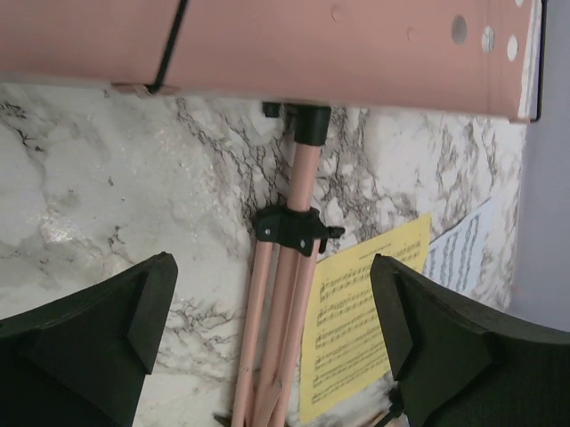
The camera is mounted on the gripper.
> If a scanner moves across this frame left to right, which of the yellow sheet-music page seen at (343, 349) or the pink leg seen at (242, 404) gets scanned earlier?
the pink leg
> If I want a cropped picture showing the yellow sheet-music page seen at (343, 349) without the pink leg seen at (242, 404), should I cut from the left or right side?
left
